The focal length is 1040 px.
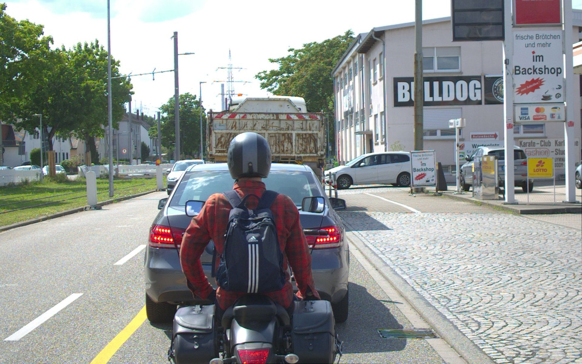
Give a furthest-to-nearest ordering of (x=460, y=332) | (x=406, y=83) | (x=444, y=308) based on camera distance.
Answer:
(x=406, y=83) → (x=444, y=308) → (x=460, y=332)

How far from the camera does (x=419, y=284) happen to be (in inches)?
479

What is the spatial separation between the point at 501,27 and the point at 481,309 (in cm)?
1698

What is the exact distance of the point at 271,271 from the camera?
5170mm

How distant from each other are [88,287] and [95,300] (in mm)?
1212

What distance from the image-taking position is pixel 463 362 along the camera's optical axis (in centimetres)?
799

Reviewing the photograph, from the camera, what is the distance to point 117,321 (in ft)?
32.1

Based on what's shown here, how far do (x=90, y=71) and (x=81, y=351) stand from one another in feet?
221

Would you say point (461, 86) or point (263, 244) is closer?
point (263, 244)

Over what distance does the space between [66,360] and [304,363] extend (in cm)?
358

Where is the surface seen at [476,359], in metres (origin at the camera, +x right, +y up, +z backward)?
(1.41, -1.35, -7.79)

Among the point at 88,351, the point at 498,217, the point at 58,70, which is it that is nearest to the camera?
the point at 88,351

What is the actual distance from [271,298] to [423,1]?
33.1 metres

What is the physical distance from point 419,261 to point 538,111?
1240cm

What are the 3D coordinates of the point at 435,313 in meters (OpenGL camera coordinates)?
(1.43, -1.31, -10.17)

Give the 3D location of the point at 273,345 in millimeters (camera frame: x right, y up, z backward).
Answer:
(-77, -802, -5030)

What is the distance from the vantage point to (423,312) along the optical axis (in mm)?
10431

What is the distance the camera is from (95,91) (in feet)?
246

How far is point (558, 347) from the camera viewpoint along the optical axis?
8.13 meters

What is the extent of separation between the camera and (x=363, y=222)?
23.2 m

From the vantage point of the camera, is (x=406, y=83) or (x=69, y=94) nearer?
(x=406, y=83)

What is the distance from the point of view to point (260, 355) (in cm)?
492

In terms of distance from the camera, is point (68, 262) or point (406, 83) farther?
point (406, 83)
